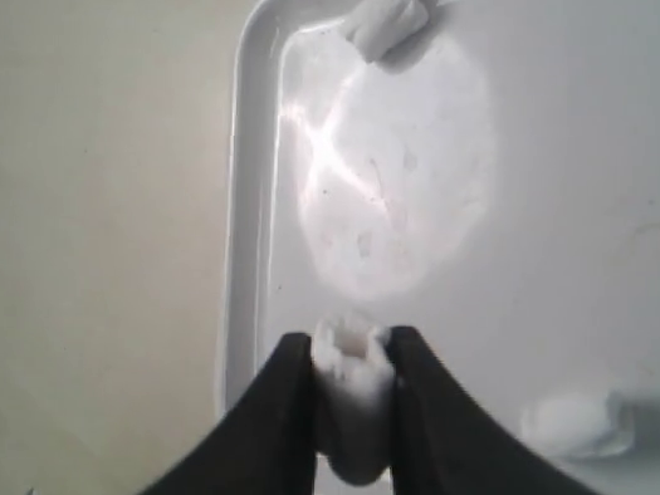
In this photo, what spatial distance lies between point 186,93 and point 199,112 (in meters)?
0.013

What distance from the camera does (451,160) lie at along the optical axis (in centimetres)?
20.7

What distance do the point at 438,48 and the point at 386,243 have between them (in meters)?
0.071

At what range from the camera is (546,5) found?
187 millimetres

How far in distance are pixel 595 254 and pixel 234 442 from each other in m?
0.135

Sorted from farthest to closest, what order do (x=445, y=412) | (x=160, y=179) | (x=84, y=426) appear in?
(x=84, y=426), (x=160, y=179), (x=445, y=412)

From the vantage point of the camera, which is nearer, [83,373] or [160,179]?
[160,179]

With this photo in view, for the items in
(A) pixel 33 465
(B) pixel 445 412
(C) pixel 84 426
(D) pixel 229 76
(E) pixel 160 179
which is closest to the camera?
(B) pixel 445 412

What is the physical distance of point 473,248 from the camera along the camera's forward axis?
7.97 inches

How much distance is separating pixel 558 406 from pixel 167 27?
0.804 feet

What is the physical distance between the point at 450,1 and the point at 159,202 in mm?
171

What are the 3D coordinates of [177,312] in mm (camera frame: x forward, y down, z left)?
(295, 30, 71)

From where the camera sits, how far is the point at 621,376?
0.175 meters

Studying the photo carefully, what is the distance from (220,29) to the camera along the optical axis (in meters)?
0.280

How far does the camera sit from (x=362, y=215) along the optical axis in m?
0.230

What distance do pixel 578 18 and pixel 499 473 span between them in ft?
0.506

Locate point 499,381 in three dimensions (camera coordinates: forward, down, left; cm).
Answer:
(19.7, 4.2, -5.3)

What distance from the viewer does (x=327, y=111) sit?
240mm

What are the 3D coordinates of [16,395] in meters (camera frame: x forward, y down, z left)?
(0.382, 0.087, 0.186)

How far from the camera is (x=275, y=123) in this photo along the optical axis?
0.257 meters

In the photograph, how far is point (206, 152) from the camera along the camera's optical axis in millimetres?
284

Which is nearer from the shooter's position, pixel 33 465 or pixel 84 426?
pixel 84 426

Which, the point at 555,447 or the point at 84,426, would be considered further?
the point at 84,426
